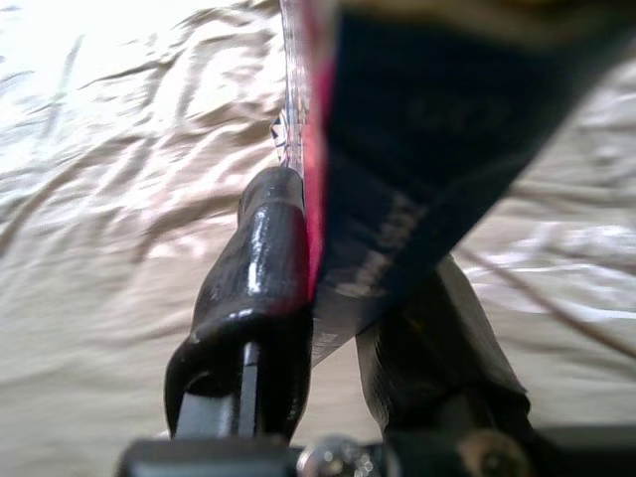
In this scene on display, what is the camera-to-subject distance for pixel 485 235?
0.280m

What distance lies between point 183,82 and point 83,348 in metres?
0.318

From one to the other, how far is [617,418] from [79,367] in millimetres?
369

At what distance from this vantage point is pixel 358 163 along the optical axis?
50 mm

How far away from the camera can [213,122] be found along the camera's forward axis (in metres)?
0.426

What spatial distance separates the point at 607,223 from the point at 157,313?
1.109ft

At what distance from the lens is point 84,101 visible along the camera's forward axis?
51.2 cm

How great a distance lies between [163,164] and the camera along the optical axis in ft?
1.359

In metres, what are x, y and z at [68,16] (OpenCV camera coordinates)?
(-0.403, -0.356, 0.643)

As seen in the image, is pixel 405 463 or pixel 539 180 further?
pixel 539 180

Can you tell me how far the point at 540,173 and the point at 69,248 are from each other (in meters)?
0.424

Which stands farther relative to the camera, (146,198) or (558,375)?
(146,198)

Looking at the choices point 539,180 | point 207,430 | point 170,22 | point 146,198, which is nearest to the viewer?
point 207,430

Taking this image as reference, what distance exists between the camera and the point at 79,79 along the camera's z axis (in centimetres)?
54.1

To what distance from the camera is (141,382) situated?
29.9 centimetres

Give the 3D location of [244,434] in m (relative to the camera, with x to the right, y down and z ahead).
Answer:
(-0.011, 0.031, 0.061)

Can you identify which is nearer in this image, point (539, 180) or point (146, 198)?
point (539, 180)

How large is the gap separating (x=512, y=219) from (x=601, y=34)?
0.865ft

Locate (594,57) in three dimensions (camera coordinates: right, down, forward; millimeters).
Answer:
(30, -19, 42)

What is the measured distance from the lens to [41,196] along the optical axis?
0.438m

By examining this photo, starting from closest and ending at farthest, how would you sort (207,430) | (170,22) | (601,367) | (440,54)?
1. (440,54)
2. (207,430)
3. (601,367)
4. (170,22)

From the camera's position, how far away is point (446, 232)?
2.39 inches

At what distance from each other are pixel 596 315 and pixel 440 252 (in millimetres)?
223
